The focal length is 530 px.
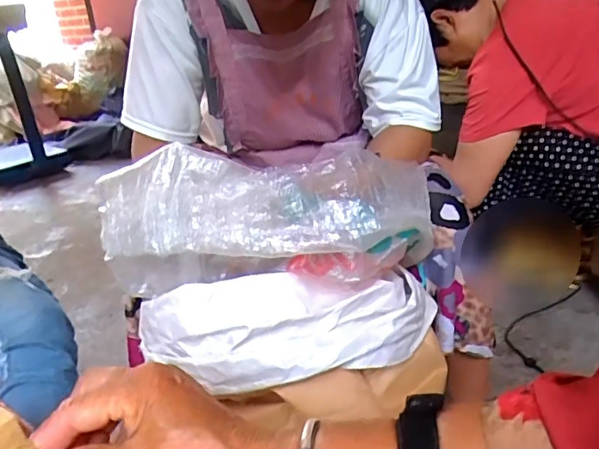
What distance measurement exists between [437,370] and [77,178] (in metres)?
2.093

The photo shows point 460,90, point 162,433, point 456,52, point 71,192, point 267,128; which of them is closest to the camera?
point 162,433

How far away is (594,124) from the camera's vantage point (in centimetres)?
98.1

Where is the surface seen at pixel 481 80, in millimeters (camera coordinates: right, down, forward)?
(350, -277, 1007)

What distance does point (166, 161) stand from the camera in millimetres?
559

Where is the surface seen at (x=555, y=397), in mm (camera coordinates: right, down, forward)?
(125, 85, 255)

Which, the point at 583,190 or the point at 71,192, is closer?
the point at 583,190

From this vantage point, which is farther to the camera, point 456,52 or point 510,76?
point 456,52

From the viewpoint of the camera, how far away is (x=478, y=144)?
1048mm

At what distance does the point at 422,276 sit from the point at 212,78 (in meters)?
0.411

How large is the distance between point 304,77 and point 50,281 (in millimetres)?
1041

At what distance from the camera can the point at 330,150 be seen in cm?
86.1

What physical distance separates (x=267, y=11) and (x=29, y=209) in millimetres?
1770

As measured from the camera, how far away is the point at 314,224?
511 millimetres

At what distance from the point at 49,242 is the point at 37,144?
649 millimetres

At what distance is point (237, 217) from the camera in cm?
52.1

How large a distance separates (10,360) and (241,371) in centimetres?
26.1

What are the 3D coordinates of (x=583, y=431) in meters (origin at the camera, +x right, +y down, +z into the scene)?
(0.128, 0.093, 0.235)

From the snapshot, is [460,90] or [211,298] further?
[460,90]

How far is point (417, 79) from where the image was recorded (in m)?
0.758

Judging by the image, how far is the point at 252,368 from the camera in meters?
0.532

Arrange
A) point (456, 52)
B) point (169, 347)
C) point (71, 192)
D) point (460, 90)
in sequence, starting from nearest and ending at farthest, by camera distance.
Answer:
point (169, 347) < point (456, 52) < point (460, 90) < point (71, 192)

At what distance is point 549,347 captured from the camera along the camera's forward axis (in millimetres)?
1074
